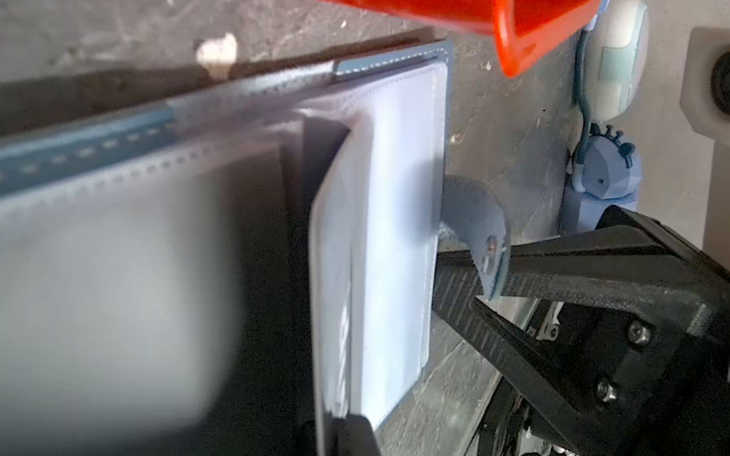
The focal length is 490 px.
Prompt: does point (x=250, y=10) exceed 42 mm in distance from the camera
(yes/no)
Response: Yes.

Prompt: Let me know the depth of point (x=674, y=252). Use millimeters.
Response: ~172 mm.

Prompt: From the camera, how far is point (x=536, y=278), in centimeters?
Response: ~15.9 cm.

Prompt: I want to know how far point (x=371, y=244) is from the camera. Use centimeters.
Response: ~11.7 cm.

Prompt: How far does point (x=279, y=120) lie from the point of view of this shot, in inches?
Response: ~3.1 in.

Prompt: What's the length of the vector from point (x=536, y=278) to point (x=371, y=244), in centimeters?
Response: ~6.8 cm.

